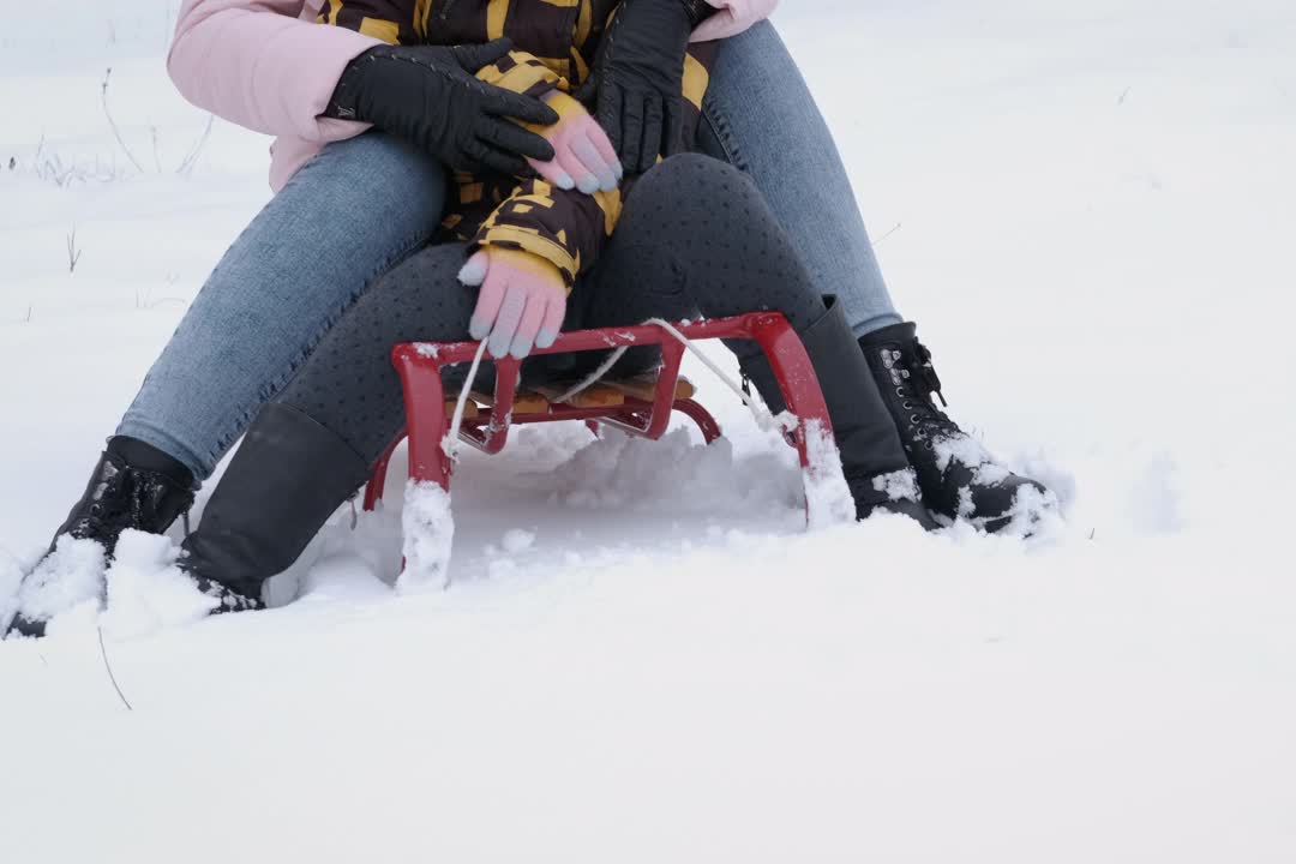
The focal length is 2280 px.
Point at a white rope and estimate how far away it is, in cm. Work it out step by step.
Location: (599, 373)
Opposite edges: (455, 408), (759, 399)
Size in the image = √((759 - 455)² + (408 - 399)²) = 304 px
Real size ≈ 28.7 cm
Distance = focal length · real size / size in the image = 2280 · 28.7 / 304 = 215.2 cm
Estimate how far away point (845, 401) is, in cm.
219.7
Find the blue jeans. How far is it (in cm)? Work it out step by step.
Location: (406, 209)
Opposite edges: (130, 406), (829, 142)
Size in the image = √((829 - 130)² + (406 - 142)²) = 747 px
Real size ≈ 72.9 cm
Distance = focal length · real size / size in the image = 2280 · 72.9 / 747 = 222.5 cm
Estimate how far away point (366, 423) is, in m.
2.055
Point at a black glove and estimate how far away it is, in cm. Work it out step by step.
Location: (445, 107)
Opposite edges: (341, 72), (553, 149)
Size in the image = √((553 - 341)² + (149 - 72)²) = 226 px
Real size ≈ 21.4 cm
Distance = focal length · real size / size in the image = 2280 · 21.4 / 226 = 215.9 cm
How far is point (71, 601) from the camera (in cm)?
200.8
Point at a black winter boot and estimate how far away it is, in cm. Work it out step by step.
Location: (851, 417)
Opposite edges: (802, 331), (925, 528)
Size in the image = √((925 - 802)² + (528 - 331)²) = 232 px
Real size ≈ 22.3 cm
Distance = focal length · real size / size in the image = 2280 · 22.3 / 232 = 219.2 cm
